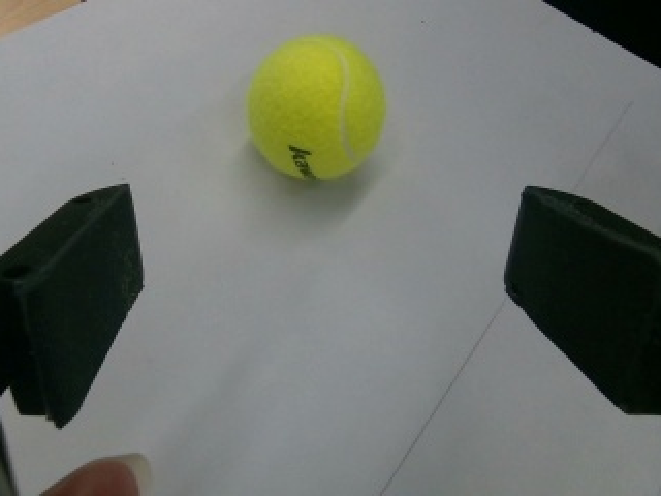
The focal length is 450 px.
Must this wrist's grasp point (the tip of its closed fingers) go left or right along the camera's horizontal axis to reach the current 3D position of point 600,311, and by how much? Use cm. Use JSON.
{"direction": "right", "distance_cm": 5.0}

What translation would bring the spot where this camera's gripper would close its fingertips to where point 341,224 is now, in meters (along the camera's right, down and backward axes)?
(0.009, -0.007, -0.120)

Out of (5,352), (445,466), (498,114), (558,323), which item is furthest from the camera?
(498,114)

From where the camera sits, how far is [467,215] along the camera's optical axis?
0.25 meters

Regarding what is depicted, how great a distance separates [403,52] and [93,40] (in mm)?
197

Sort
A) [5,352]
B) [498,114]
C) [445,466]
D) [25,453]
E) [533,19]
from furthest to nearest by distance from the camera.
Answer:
[533,19], [498,114], [445,466], [25,453], [5,352]

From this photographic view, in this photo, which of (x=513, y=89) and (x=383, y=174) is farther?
(x=513, y=89)

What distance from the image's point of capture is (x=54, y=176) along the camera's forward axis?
0.668ft

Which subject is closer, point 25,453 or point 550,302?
point 550,302

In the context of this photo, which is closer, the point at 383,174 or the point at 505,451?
the point at 505,451

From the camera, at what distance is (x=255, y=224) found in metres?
0.22

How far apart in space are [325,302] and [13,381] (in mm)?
146

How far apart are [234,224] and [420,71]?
0.17 metres

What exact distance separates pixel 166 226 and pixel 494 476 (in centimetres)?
17.7

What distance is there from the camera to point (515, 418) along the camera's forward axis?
200 millimetres

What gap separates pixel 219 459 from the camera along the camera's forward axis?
0.535ft

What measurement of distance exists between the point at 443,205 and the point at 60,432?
0.674ft

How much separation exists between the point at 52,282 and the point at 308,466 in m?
0.14

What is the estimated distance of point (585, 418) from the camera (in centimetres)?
20.8

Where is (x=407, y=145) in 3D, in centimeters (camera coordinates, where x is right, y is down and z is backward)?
(4.4, -6.0, -26.5)

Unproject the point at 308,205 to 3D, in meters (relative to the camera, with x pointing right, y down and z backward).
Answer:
(-0.012, -0.022, -0.228)

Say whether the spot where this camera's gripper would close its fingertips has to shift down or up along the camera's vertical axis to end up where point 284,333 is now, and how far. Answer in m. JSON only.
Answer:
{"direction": "down", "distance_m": 0.042}

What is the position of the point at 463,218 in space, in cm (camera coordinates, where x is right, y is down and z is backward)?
(7.1, -1.6, -24.8)

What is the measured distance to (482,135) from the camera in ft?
0.93

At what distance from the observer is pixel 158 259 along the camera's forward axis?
0.20 metres

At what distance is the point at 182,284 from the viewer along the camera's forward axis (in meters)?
0.19

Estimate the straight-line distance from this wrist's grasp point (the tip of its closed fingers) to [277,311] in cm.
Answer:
9.7
